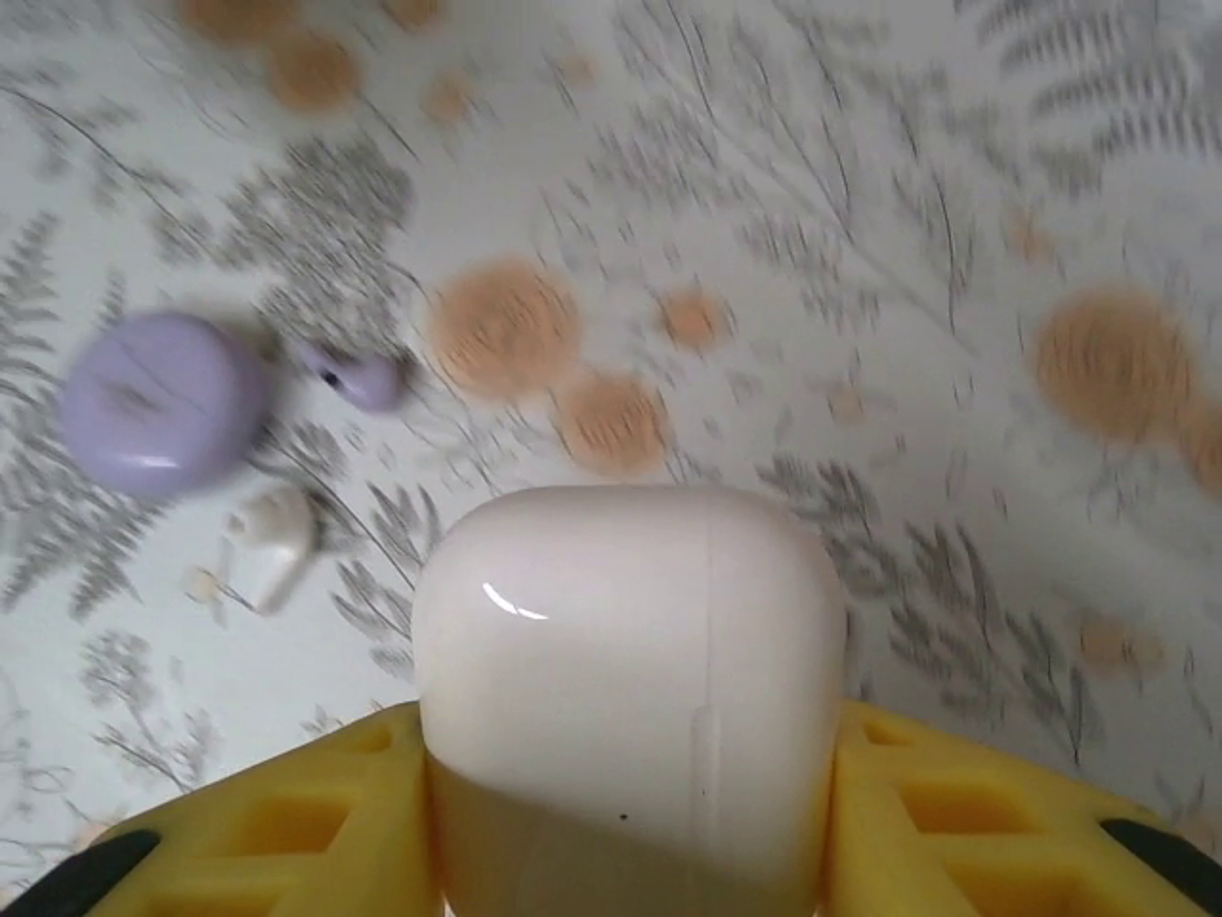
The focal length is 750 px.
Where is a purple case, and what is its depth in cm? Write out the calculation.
Position in the image: (163, 400)
Edges: (74, 363), (247, 449)
Size in the image = sqrt((247 - 74)^2 + (449 - 363)^2) = 193 px
True size: about 4.7 cm
Distance from the camera = focal length * true size / size in the image = 750 * 4.7 / 193 = 18.3 cm
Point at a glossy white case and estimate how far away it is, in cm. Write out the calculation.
Position in the image: (631, 648)
Edges: (422, 702), (839, 702)
Size in the image = 839 - 422 = 417 px
True size: about 4.1 cm
Distance from the camera = focal length * true size / size in the image = 750 * 4.1 / 417 = 7.4 cm
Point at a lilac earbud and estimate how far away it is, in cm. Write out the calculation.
Position in the image: (367, 381)
Edges: (312, 371), (402, 388)
Size in the image = sqrt((402 - 312)^2 + (388 - 371)^2) = 92 px
True size: about 2.3 cm
Distance from the camera = focal length * true size / size in the image = 750 * 2.3 / 92 = 18.7 cm
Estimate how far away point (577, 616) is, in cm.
6.8
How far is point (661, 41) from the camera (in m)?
0.235
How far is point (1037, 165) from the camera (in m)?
0.225
